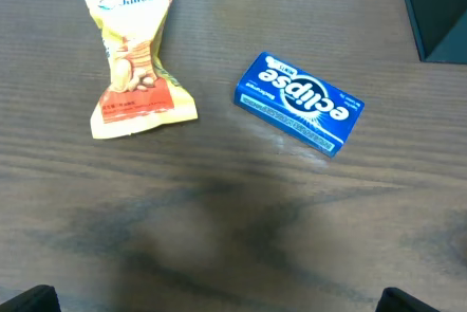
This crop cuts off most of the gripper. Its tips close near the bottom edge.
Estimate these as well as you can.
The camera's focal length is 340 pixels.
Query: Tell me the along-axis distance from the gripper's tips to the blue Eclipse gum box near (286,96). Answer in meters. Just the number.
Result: 0.147
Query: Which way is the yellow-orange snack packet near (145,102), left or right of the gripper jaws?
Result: left
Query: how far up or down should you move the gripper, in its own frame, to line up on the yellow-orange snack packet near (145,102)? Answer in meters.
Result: 0.024 up
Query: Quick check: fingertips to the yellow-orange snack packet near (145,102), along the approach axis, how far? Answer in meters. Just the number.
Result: 0.140
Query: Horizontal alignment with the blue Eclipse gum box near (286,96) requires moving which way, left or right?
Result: right
